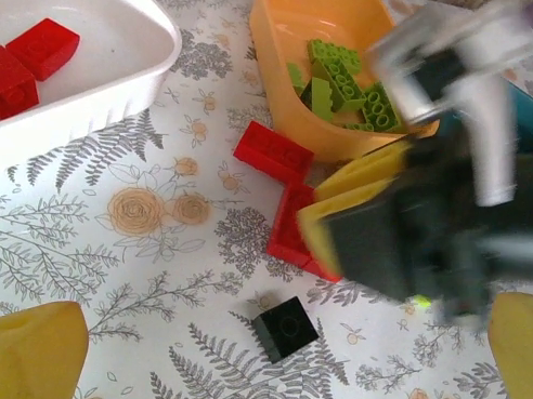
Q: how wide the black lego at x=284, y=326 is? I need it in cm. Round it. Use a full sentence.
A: The black lego at x=284, y=326 is roughly 4 centimeters across.
